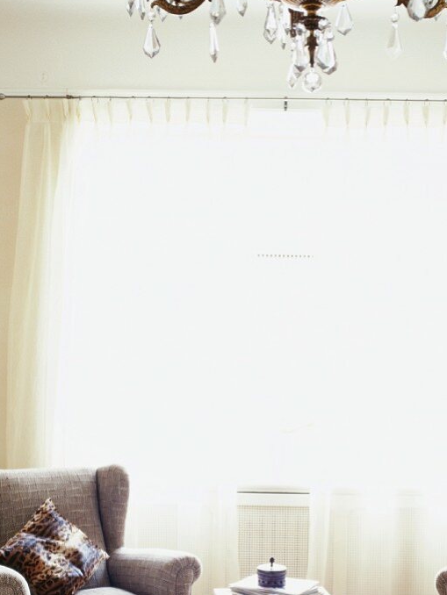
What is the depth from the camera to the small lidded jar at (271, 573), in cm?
336.7
